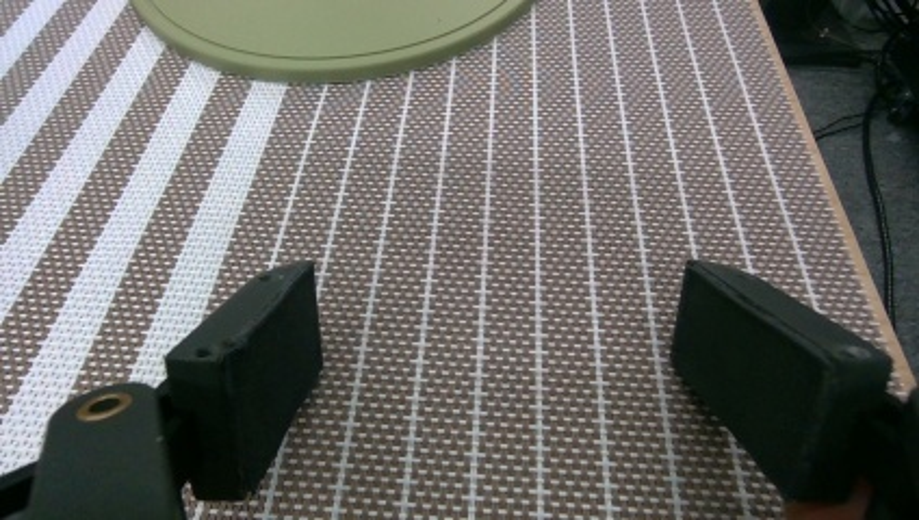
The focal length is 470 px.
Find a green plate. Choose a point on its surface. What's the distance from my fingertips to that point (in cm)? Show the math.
Where the fingertips would meet: pixel (495, 287), depth ≈ 11.2 cm
Green plate: pixel (289, 40), depth ≈ 15.0 cm
Ahead = object depth − fingertip depth = 15.0 − 11.2 = 3.8 cm
Right of the fingertips ≈ -6.3 cm
Down from the fingertips ≈ -7.7 cm
Total distance = √(ahead² + right² + down²) = √(3.8² + (-6.3)² + (-7.7)²) = 10.6 cm
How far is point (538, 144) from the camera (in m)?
0.134
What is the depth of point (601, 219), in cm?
12.1
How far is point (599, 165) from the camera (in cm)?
13.0
